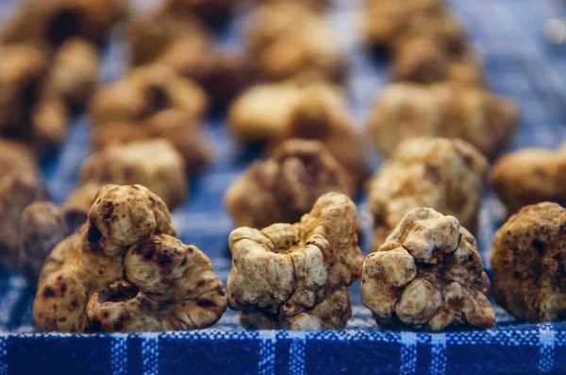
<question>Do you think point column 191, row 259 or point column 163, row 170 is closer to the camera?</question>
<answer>point column 191, row 259</answer>
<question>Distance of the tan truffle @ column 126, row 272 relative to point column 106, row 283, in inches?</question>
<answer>0.4</answer>
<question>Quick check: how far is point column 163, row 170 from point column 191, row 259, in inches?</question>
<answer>4.0</answer>
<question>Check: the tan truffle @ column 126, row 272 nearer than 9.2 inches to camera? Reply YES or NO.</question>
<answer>NO</answer>
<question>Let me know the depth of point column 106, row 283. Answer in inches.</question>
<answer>13.5</answer>
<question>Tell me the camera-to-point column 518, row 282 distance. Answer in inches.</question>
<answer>14.0</answer>
